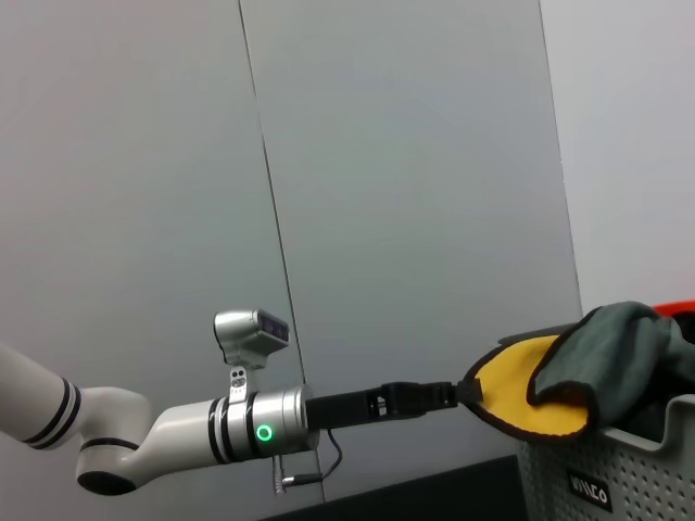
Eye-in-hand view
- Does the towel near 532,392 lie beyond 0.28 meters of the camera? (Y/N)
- Y
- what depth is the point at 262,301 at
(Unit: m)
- 0.799 meters
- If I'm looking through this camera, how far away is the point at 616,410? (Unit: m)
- 0.450 meters
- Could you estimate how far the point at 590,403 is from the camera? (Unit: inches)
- 17.7 inches
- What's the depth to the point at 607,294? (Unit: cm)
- 84.3 centimeters
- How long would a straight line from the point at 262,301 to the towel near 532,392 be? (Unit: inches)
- 15.5 inches
